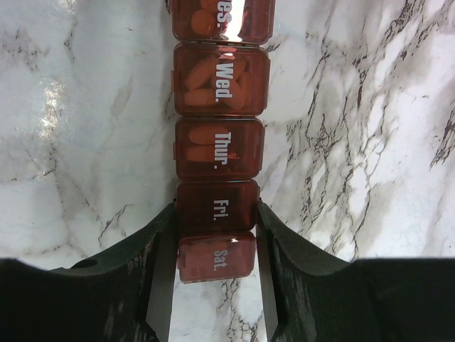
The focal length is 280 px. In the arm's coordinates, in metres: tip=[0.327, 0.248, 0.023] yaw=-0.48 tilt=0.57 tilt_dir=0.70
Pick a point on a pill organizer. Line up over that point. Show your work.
Pill organizer: at (240, 21)
Spot straight below the gripper: (218, 209)
Offset right in the picture ~ 0.008 m
Offset up in the picture ~ 0.087 m
Picture right, in the arm's axes = (cos(yaw), sin(yaw)) = (cos(-0.48), sin(-0.48)) = (0.887, -0.462)
Picture up, in the arm's axes = (-sin(yaw), cos(yaw)) = (0.462, 0.887)
Move = offset right * picture right + offset up * picture up = 0.008 * (0.887, -0.462) + 0.087 * (0.462, 0.887) = (0.047, 0.073) m
Goal = tip + move = (0.327, 0.248) + (0.047, 0.073) = (0.374, 0.321) m
Length of the move = sqrt(0.047**2 + 0.073**2) = 0.087 m
Already lined up (within 0.02 m)? 0.087 >= 0.02, so no
